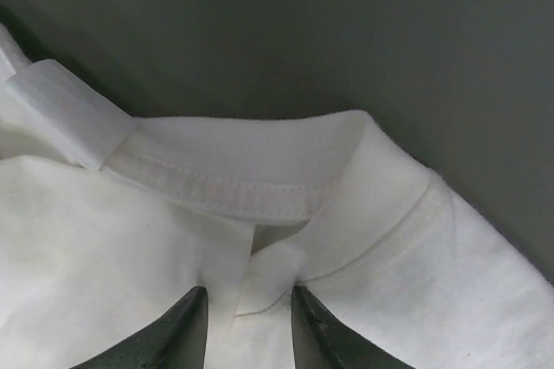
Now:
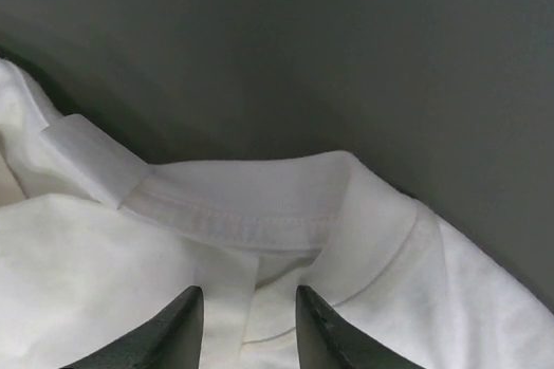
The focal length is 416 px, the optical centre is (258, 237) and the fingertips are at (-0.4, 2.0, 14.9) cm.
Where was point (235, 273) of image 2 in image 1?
[229, 243]
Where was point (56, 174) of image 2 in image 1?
[29, 133]
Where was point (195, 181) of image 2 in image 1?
[186, 140]
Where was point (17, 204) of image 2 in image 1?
out of view
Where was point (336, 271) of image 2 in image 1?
[332, 240]
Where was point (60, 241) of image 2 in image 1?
[35, 208]
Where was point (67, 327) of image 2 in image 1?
[46, 299]
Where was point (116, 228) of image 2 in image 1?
[98, 193]
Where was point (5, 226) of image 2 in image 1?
out of view
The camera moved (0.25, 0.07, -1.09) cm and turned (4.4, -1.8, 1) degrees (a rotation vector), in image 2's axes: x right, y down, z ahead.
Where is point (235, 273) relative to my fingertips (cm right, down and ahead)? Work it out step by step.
Match in image 1: (229, 243)
Lens distortion: small
Without the rotation = (229, 243) rotated by (-4.4, 1.8, -1) degrees = (242, 275)
Disparity in x = 242 − 235 = 7 px, too small to triangulate
Depth ≈ 14.7 cm
Right of the camera = (x − centre x) × depth / focal length = (235 − 258) × 14.7 / 416 = -0.8 cm
Down from the camera = (y − centre y) × depth / focal length = (273 − 237) × 14.7 / 416 = 1.3 cm
From the fingertips = (right, down, depth) − fingertips = (-0.8, 1.3, 14.7) − (-0.4, 2.0, 14.9) = (-0.4, -0.7, -0.2) cm
Between the fingers? yes
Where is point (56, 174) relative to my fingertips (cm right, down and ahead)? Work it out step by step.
Match in image 1: (29, 133)
Lens distortion: small
Without the rotation = (29, 133) rotated by (-4.4, 1.8, -1) degrees = (48, 172)
Disparity in x = 48 − 56 = -8 px, too small to triangulate
Depth ≈ 15.1 cm
Right of the camera = (x − centre x) × depth / focal length = (56 − 258) × 15.1 / 416 = -7.3 cm
Down from the camera = (y − centre y) × depth / focal length = (174 − 237) × 15.1 / 416 = -2.3 cm
From the fingertips = (right, down, depth) − fingertips = (-7.3, -2.3, 15.1) − (-0.4, 2.0, 14.9) = (-6.9, -4.3, 0.2) cm
Between the fingers? no
